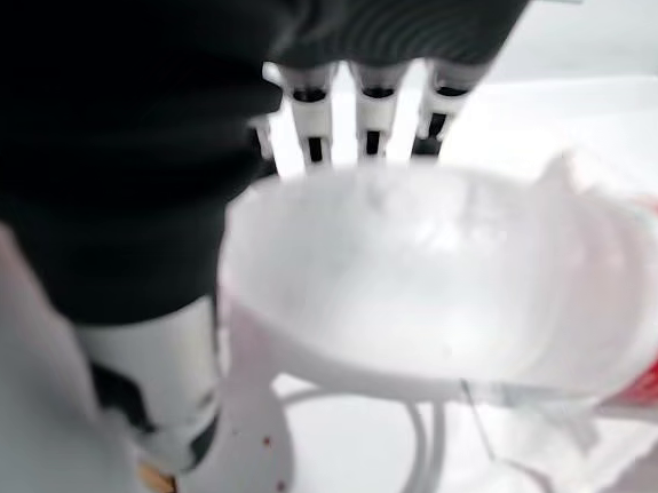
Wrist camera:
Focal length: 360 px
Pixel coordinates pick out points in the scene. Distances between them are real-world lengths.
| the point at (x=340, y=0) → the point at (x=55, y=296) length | 0.074 m |
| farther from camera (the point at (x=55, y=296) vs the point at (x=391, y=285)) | the point at (x=391, y=285) |
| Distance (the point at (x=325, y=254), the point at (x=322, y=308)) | 0.021 m |
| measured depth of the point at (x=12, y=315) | 0.119 m |
